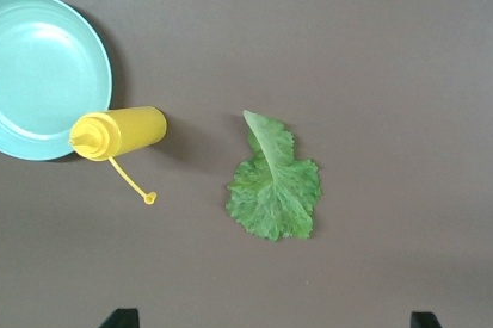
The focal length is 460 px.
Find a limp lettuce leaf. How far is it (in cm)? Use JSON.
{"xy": [272, 187], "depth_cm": 56.3}
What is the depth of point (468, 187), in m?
0.575
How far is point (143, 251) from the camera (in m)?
0.602
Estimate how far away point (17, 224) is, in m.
0.602
